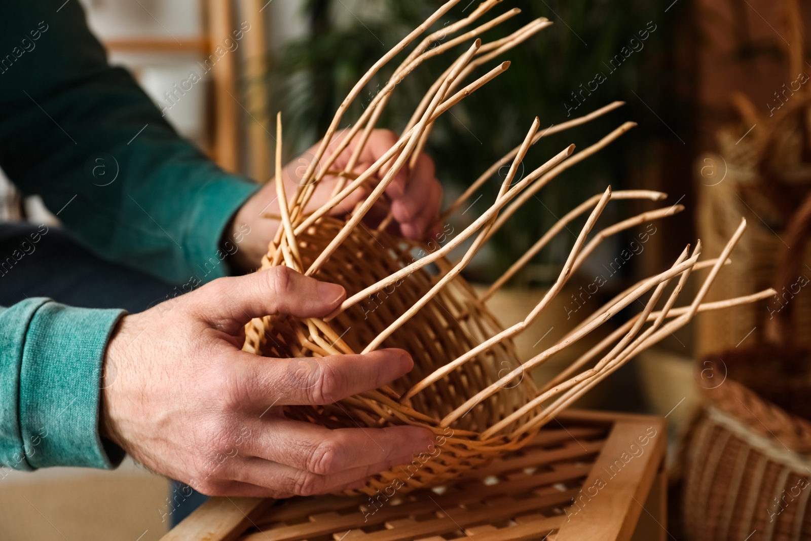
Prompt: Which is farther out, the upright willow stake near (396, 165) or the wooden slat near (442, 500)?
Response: The wooden slat.

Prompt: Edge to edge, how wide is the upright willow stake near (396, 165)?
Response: Approx. 0.3 centimeters.

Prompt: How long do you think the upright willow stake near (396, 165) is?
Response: Approx. 13.6 centimeters.

